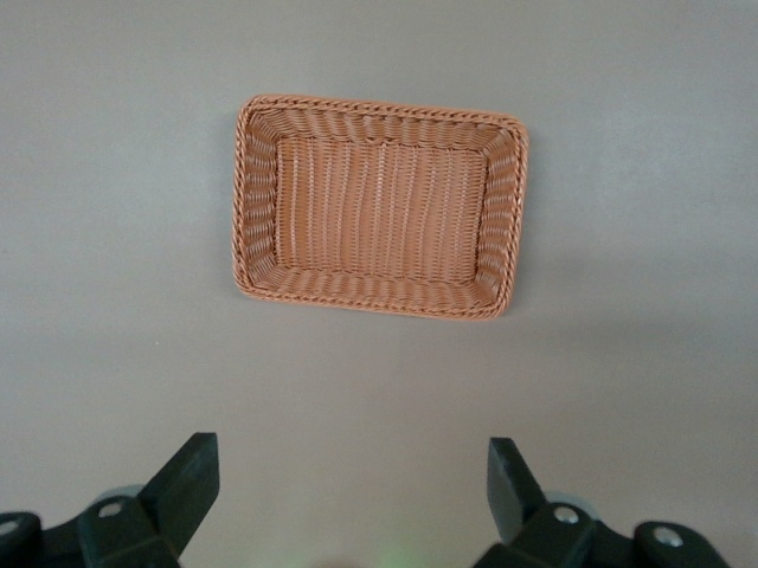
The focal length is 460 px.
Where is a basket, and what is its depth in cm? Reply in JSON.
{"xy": [374, 206], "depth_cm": 60.6}
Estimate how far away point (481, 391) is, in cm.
64.4
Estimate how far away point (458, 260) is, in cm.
61.2
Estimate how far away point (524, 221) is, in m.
0.605
